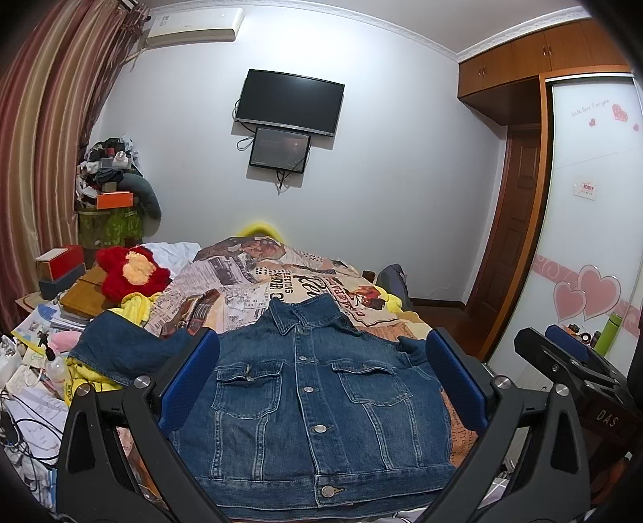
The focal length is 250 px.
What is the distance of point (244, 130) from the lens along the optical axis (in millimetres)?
1589

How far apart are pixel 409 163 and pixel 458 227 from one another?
0.796 metres

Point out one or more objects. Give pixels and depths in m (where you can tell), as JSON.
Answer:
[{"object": "denim jacket", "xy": [314, 402], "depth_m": 0.338}, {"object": "printed bedspread", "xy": [257, 281]}]

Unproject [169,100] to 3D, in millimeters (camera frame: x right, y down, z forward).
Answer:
(-1217, -1260, 1383)

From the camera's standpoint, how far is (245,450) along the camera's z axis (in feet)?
0.773

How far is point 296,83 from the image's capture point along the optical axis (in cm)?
147.2

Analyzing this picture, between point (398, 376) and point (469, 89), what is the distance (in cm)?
233.1

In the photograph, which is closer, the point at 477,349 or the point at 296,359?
the point at 296,359

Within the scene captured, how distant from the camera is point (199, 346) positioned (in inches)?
3.61

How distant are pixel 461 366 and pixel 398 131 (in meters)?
2.057

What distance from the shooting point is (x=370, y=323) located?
2.301 ft

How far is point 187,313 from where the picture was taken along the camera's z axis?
0.575 metres

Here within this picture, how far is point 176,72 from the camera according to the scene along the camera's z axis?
130.4 centimetres

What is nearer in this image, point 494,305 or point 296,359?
point 296,359

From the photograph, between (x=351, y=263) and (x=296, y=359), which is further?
(x=351, y=263)

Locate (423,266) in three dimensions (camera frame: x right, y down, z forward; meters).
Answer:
(0.933, 0.072, 2.156)

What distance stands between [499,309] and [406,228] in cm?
116.3

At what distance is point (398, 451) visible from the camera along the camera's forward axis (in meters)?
0.255
